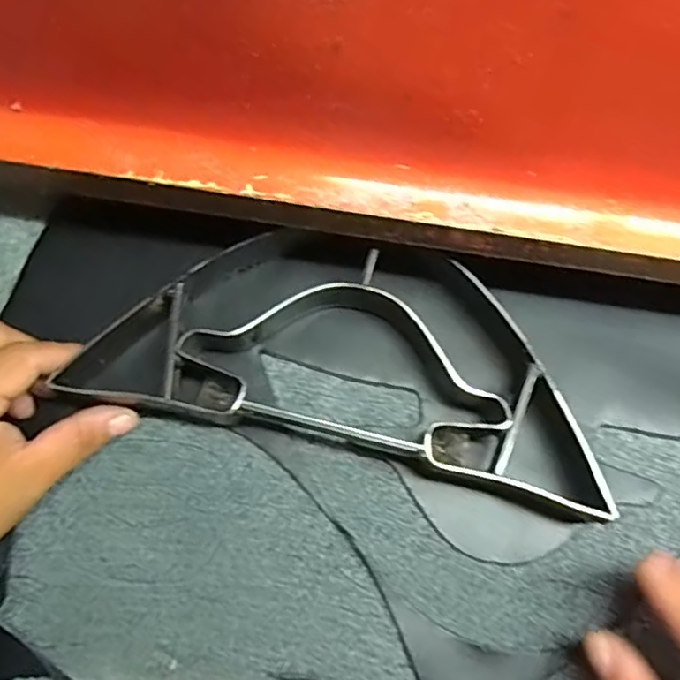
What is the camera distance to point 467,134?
0.268 meters

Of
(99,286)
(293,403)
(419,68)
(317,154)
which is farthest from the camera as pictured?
(99,286)

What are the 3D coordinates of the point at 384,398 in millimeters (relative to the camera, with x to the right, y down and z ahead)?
(24, 32, 339)

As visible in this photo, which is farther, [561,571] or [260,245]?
[260,245]

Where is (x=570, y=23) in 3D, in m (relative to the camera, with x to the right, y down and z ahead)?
(0.078, -0.107, 0.210)

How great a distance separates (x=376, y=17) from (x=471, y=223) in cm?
10.8

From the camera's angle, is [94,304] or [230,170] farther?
[94,304]

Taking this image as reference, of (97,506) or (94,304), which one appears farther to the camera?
(94,304)

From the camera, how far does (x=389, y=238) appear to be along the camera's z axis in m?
0.310

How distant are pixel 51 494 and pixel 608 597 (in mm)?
284

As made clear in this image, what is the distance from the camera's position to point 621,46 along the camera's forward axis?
0.215 meters

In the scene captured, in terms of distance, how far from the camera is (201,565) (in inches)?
12.10

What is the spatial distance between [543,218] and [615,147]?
0.043 metres

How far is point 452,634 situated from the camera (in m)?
0.298

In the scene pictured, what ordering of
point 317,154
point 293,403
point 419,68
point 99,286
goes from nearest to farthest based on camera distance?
point 419,68 → point 317,154 → point 293,403 → point 99,286

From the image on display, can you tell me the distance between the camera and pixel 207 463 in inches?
12.74

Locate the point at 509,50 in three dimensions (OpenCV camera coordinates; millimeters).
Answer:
(61, -104, 224)

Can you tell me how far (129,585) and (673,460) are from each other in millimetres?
289

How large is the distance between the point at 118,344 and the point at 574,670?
0.277m

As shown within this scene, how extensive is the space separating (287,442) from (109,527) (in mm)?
98

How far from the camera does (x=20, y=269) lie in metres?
0.351

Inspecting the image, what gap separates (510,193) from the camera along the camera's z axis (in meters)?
0.296

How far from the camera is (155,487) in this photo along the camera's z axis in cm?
32.0
